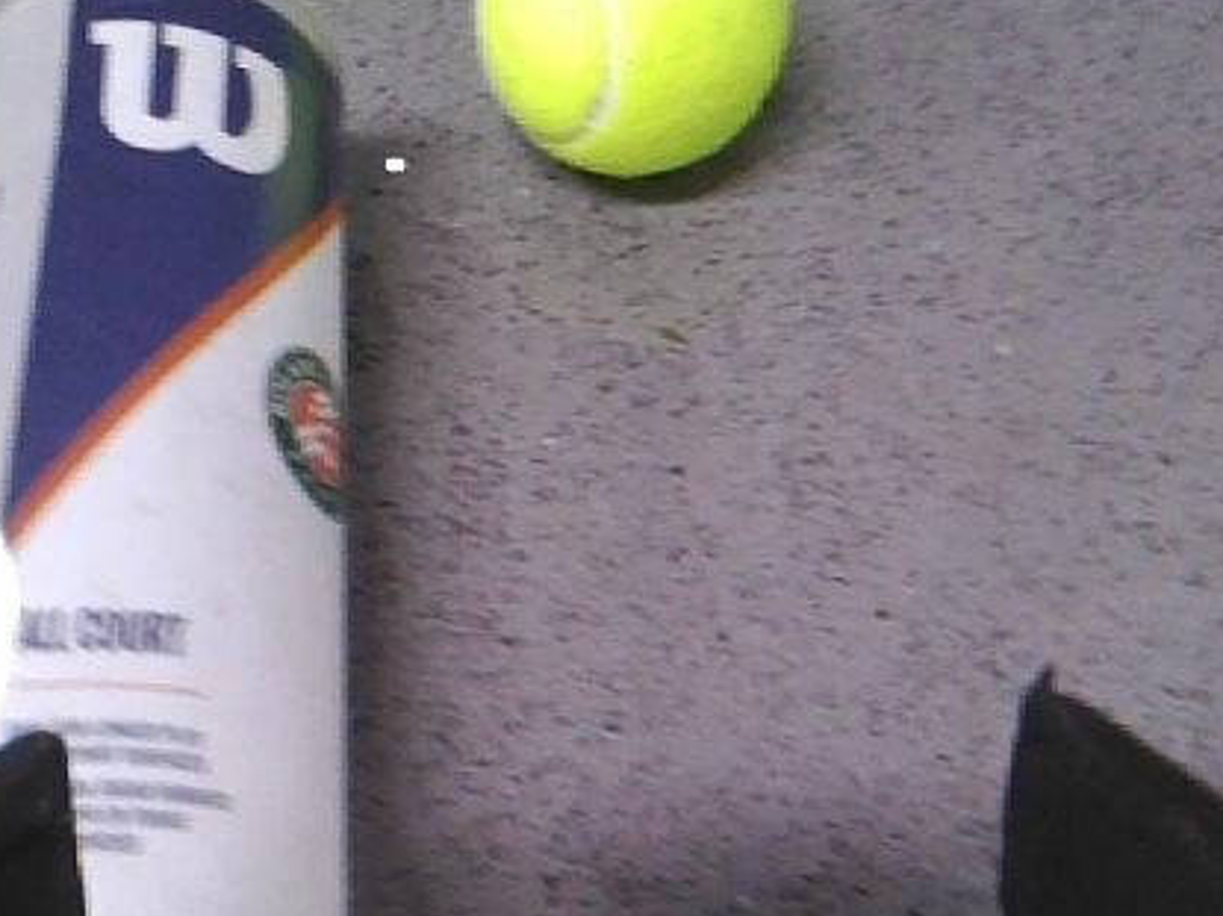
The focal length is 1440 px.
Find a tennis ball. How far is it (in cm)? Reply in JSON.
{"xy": [632, 13], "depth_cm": 27.9}
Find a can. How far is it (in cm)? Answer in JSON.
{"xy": [107, 561], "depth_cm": 20.4}
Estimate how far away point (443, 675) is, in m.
0.259
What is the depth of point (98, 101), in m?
0.245
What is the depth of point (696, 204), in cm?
31.6
